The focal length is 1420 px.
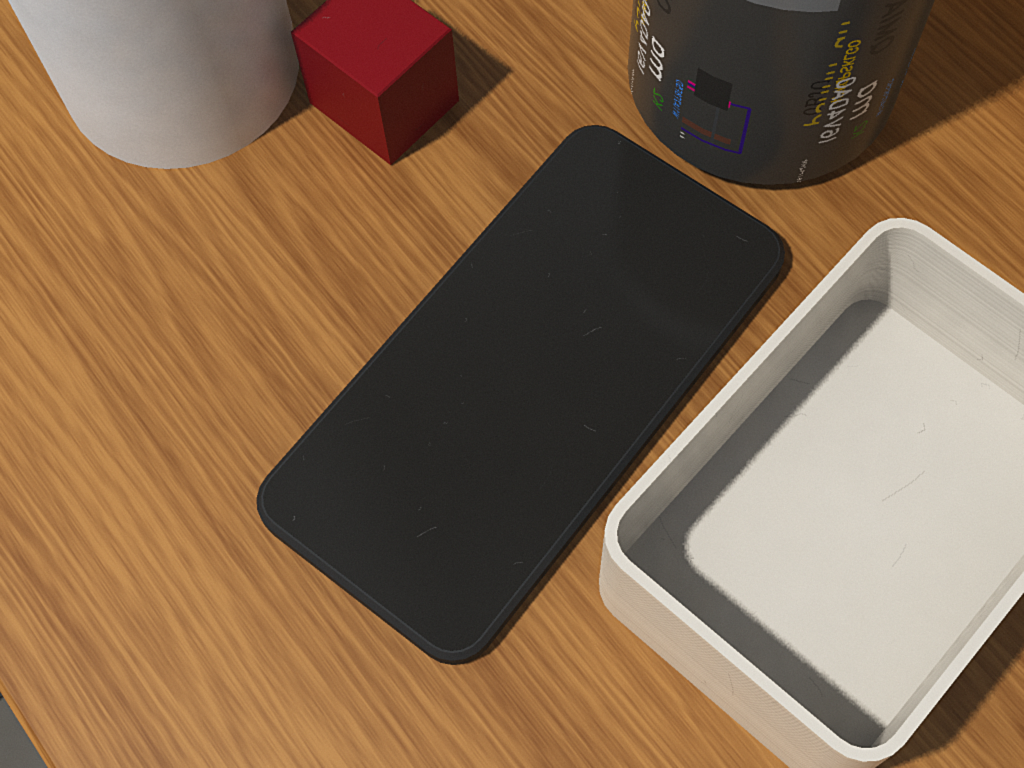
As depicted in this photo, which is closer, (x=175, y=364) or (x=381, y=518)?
(x=381, y=518)

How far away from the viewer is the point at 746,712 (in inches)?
12.91

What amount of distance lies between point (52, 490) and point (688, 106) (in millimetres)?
195

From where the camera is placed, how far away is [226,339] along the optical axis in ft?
1.27

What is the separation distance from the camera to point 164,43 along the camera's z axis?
14.10 inches

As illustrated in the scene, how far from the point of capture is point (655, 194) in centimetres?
39.1

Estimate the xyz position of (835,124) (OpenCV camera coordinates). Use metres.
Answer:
(0.085, -0.068, 0.371)

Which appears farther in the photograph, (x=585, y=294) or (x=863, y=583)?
(x=585, y=294)

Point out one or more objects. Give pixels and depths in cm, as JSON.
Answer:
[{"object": "block", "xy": [378, 70], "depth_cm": 37.9}]

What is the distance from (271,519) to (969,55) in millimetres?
243

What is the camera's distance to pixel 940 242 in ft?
1.13

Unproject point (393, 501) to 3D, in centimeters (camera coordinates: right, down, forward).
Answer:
(-3.0, 3.0, 35.7)

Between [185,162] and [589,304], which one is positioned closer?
[589,304]

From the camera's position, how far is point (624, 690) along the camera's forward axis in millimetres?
345

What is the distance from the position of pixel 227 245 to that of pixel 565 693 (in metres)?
0.16

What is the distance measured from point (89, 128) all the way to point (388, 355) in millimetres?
112

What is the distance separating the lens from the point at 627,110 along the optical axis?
0.41 meters

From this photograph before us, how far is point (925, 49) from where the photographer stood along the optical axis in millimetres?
418
